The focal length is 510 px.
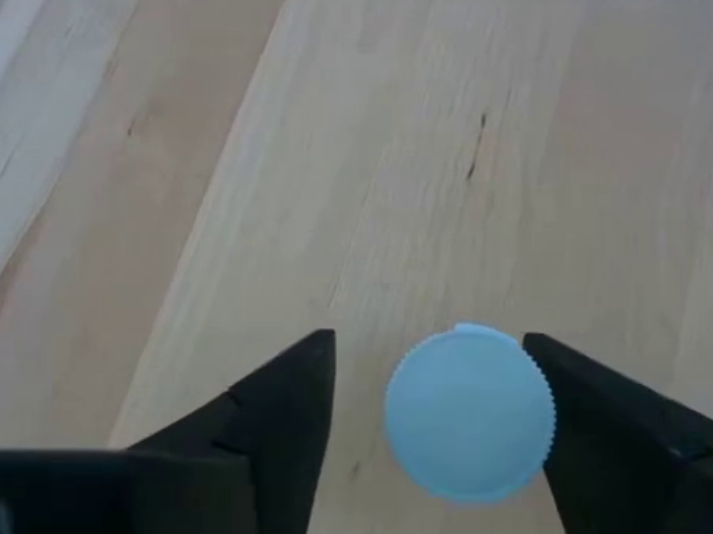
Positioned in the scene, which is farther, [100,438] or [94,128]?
[94,128]

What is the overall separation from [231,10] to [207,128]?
42 mm

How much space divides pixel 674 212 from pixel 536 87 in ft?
0.18

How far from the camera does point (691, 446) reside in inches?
2.29

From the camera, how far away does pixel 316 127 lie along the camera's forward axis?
15.7 centimetres

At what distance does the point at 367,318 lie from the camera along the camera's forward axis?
0.471ft

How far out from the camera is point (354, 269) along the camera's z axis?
0.482 ft

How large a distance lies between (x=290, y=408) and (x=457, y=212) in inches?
3.62

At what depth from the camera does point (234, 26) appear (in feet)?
0.55

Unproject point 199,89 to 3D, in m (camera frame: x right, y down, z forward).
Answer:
(-0.049, -0.056, 0.165)

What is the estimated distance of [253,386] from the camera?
7.8 cm

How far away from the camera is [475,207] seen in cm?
14.6

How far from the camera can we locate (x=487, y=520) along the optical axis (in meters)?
0.13

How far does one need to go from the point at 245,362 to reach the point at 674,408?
0.11m

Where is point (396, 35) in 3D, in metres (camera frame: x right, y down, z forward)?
(0.013, -0.073, 0.161)

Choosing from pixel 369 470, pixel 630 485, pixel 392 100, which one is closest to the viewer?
pixel 630 485

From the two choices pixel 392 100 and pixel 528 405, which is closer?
pixel 528 405
